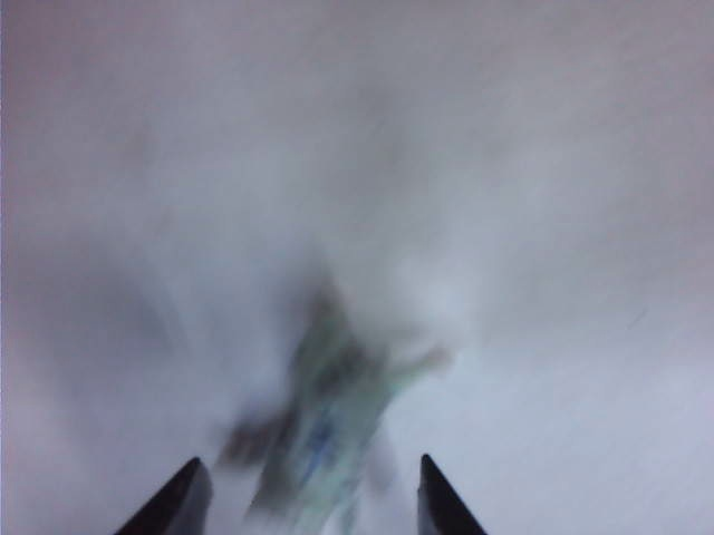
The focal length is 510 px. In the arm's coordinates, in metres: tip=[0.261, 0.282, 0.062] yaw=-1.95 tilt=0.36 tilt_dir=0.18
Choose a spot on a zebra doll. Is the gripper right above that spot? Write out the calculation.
Zebra doll: at (336, 414)
Going straight down, the gripper lands at: (355, 382)
Gap right in the image ≈ -0.005 m
Gap up in the image ≈ -0.009 m
Image right, in the arm's axes = (cos(yaw), sin(yaw)) = (cos(-1.95), sin(-1.95)) = (-0.370, -0.929)
Image up, in the arm's axes = (-sin(yaw), cos(yaw)) = (0.929, -0.370)
Move = gap right × image right + gap up × image up = -0.005 × (-0.370, -0.929) + (-0.009) × (0.929, -0.370) = (-0.007, 0.008) m
Goal = tip + move = (0.261, 0.282) + (-0.007, 0.008) = (0.254, 0.290) m
Length of the move = √((-0.007)² + 0.008²) = 0.011 m
Lined up (within 0.02 m)? 0.011 < 0.02, so yes
